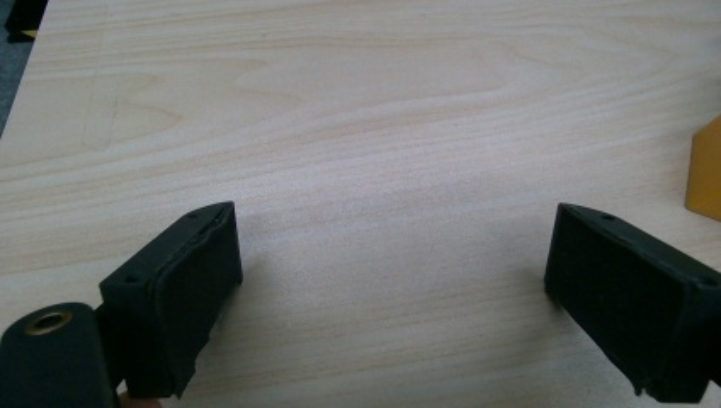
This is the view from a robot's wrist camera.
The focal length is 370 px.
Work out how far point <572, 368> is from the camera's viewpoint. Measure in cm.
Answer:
9.2 cm
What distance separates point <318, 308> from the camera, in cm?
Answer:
10.0 cm
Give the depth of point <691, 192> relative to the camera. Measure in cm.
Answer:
11.2 cm
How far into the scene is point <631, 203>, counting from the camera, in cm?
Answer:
11.2 cm
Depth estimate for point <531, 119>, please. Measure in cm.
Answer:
12.8 cm
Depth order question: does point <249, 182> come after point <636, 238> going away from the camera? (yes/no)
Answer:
yes
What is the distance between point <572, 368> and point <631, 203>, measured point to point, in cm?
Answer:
5.5 cm
